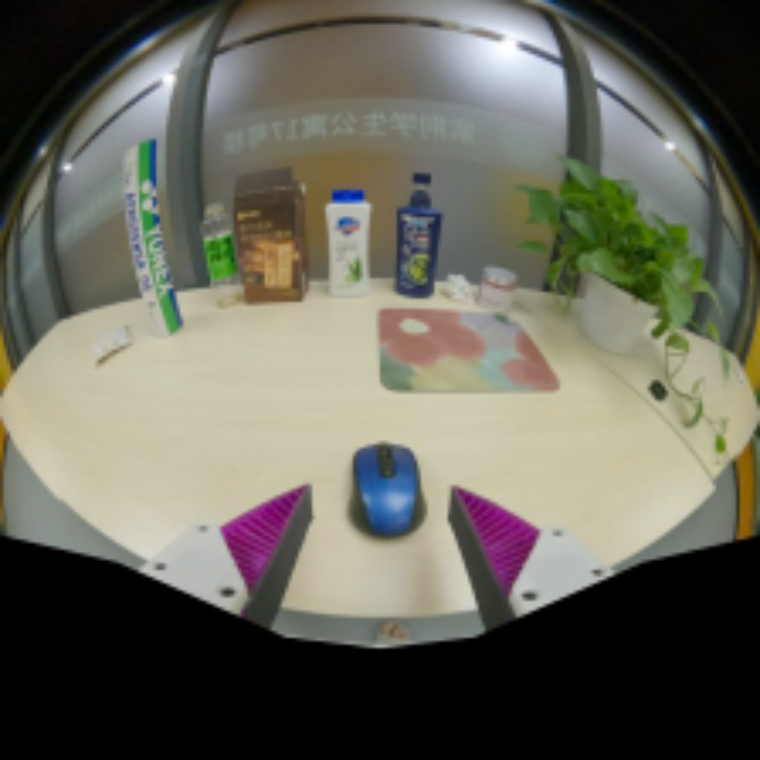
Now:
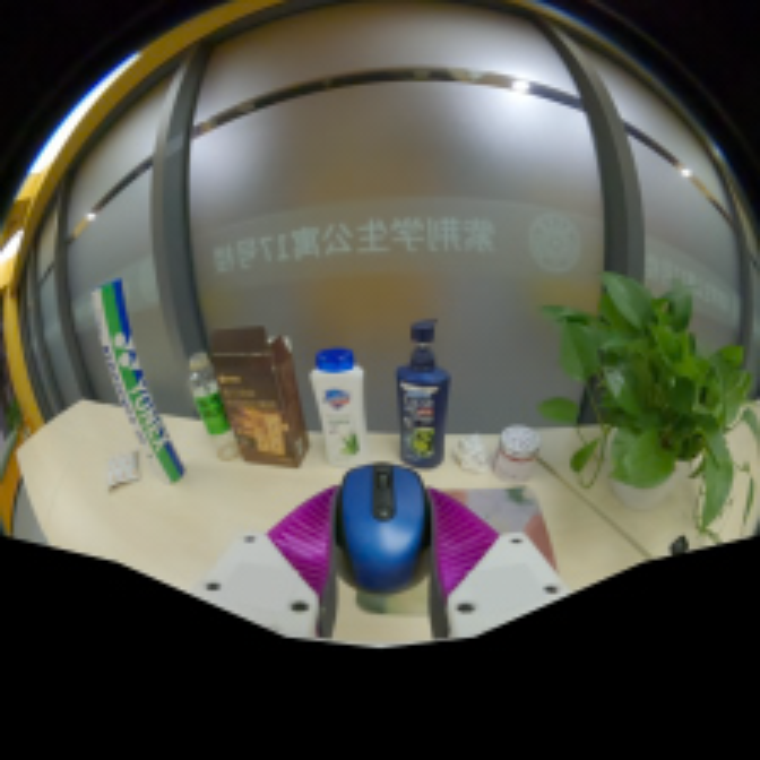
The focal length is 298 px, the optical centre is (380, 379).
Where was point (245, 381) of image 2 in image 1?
[265, 214]
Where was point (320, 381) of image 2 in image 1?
[334, 211]
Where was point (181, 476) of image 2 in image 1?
[179, 327]
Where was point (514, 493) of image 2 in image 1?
[498, 317]
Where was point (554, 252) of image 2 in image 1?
[523, 152]
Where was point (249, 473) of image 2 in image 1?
[250, 314]
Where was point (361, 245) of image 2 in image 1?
[363, 130]
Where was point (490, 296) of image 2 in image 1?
[469, 176]
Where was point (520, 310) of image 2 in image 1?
[494, 190]
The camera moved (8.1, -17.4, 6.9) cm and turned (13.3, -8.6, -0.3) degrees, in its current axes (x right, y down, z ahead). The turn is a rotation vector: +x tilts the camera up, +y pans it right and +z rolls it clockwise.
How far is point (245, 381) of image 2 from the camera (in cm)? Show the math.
In image 1: (265, 214)
Lens distortion: too large to triangulate
Estimated depth ≈ 42.4 cm
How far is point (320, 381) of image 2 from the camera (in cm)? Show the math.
In image 1: (334, 211)
Lens distortion: too large to triangulate
Estimated depth ≈ 42.5 cm
